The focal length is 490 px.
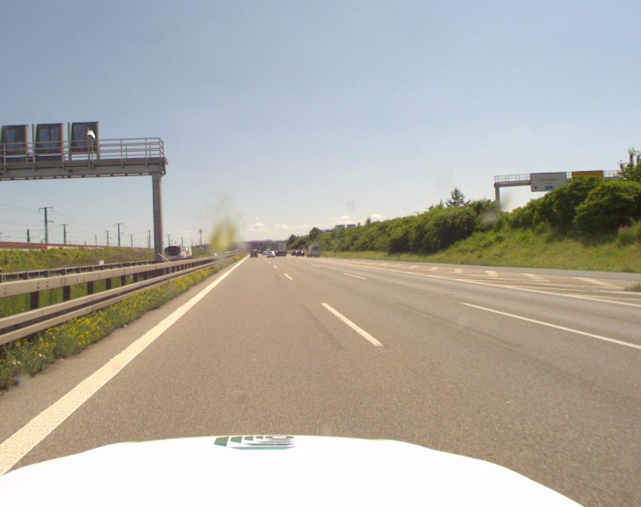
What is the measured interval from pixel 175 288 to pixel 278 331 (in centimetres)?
788

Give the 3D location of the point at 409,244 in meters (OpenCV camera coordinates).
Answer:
(12.18, -1.27, 74.04)

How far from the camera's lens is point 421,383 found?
18.6 feet

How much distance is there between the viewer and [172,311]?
38.5ft

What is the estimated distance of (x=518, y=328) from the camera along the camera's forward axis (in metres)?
9.42

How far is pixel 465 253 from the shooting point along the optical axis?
56286 millimetres

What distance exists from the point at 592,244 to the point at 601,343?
3551 cm

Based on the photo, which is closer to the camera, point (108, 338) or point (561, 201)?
point (108, 338)

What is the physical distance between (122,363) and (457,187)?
7245cm

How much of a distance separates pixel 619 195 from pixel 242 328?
39032 mm

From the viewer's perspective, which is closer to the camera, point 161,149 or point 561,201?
point 161,149

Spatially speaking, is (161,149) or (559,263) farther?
(559,263)

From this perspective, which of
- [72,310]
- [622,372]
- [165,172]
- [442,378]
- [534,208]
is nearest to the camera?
[442,378]

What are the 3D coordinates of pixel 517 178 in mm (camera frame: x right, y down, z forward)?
(27198, -10553, 74953)

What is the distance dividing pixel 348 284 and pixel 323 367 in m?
14.2

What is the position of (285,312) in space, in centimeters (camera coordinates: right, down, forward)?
(-92, 139, 1172)

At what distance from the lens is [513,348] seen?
7.64m

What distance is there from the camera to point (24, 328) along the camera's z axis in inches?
237

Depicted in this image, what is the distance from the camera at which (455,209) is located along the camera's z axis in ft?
210

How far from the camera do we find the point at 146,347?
7476 mm

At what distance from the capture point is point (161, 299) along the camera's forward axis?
13.2m

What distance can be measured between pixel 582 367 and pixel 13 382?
6741mm

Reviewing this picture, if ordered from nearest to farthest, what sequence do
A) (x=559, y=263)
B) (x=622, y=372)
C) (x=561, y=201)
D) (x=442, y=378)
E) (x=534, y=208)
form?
(x=442, y=378)
(x=622, y=372)
(x=559, y=263)
(x=561, y=201)
(x=534, y=208)
